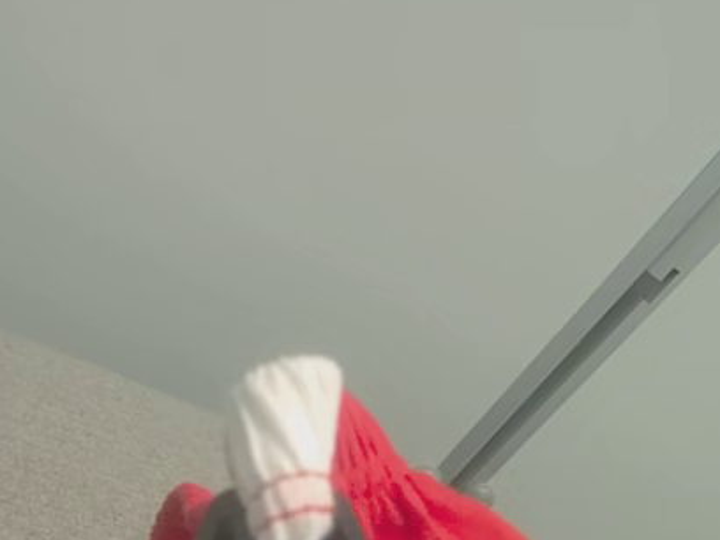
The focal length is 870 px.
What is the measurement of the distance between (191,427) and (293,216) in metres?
0.315

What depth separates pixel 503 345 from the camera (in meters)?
0.749

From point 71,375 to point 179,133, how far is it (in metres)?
0.295

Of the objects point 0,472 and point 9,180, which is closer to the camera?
point 0,472

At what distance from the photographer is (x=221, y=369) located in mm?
679

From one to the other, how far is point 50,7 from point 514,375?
46.3 centimetres

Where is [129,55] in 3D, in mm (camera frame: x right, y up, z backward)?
(-141, 128, -557)

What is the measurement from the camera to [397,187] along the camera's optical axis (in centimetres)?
65.1

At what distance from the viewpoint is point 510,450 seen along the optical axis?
81.3cm

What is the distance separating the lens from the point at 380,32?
59.7 cm

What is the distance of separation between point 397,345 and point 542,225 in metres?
0.144

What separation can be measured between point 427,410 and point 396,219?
0.188 meters

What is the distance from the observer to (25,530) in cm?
22.5

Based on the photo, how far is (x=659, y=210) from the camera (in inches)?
28.62

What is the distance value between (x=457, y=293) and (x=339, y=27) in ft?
0.750

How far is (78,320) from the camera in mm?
627

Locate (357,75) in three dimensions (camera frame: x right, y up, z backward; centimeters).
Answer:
(-0.3, 12.3, -60.5)

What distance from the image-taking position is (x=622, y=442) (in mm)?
847

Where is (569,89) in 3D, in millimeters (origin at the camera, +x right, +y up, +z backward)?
(144, 121, -653)
